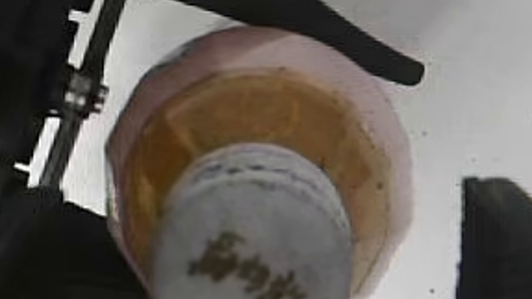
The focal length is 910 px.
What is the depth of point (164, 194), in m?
0.172
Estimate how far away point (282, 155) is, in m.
0.146
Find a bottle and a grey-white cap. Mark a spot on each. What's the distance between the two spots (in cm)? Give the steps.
Bottle: pixel (260, 151), depth ~ 14.3 cm
Grey-white cap: pixel (253, 247), depth ~ 13.1 cm
Difference across the image ~ 1.3 cm
Depth difference = 14.3 - 13.1 = 1.2 cm
Total distance = sqrt(difference across the image**2 + depth difference**2) = sqrt(1.3**2 + 1.2**2) = 1.8 cm
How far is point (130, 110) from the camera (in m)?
0.187
